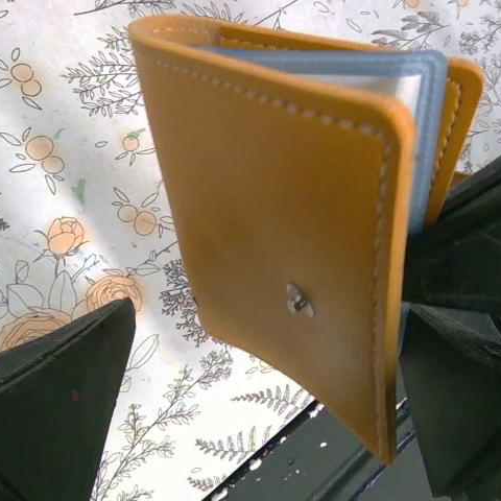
Query: Tell me the gap between the fingertips and the small metal stud near (x=299, y=305). [millimetres] Return JSON.
Result: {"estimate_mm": 45}
Query: What's the left-right separation from the fingertips to the wallet in millimetres? Return JSON. Positive means right.
Result: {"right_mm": 8}
